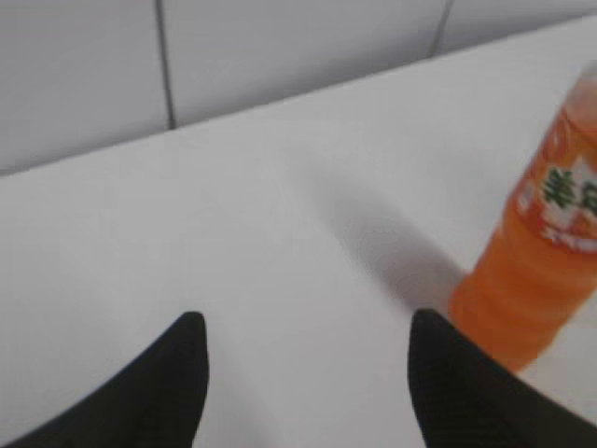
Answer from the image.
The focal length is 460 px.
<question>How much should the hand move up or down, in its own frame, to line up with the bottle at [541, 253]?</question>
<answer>24 millimeters down</answer>
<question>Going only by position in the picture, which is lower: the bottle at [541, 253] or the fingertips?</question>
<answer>The fingertips</answer>
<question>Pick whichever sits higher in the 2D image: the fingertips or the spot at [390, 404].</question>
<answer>The fingertips</answer>
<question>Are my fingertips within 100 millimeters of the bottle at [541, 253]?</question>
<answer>No</answer>
